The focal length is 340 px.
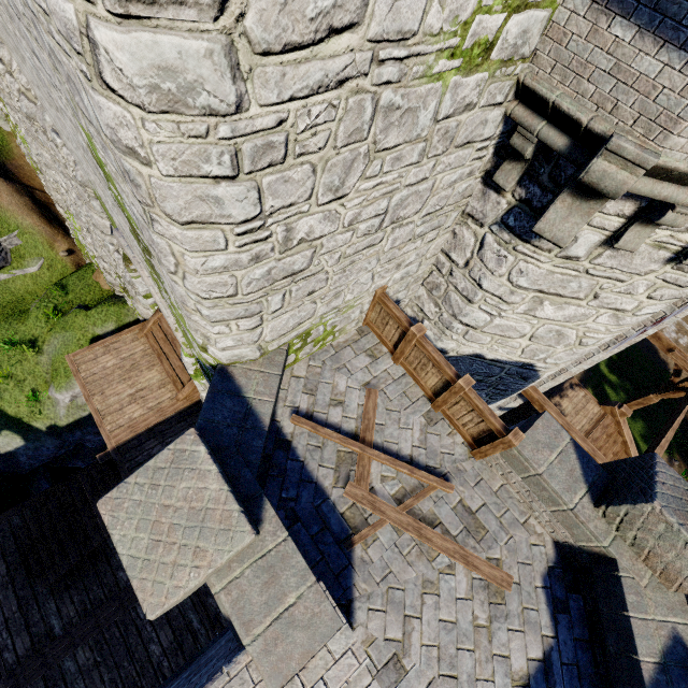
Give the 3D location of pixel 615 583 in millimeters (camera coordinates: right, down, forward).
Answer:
(3819, 3365, 4840)

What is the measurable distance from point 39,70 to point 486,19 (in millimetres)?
5506

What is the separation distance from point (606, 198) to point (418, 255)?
2830 millimetres

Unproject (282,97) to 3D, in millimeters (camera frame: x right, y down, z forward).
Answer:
(-429, -1712, 2387)

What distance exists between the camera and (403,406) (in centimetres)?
656

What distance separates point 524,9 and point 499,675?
796cm

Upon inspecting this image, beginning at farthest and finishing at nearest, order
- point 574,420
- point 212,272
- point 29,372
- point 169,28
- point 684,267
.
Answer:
point 574,420, point 29,372, point 684,267, point 212,272, point 169,28

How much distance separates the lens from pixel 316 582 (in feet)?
13.6

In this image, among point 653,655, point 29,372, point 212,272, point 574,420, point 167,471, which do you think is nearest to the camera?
point 212,272

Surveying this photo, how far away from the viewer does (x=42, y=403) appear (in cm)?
1112

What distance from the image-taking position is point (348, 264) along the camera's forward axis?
4.88 m

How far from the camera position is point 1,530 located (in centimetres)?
934

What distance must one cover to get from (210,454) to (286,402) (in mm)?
2526

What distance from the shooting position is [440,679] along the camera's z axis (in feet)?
15.5

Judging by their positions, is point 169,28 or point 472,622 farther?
point 472,622

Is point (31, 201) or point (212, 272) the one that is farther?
point (31, 201)

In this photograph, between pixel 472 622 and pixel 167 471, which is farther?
pixel 472 622

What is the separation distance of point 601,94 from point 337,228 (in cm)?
301

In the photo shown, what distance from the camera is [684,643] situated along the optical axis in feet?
14.8

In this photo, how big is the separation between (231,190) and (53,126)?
364 inches

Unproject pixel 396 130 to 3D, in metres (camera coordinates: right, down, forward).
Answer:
(0.51, -2.08, 3.36)

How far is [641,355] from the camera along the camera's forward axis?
21.3 metres

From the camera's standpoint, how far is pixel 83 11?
180cm
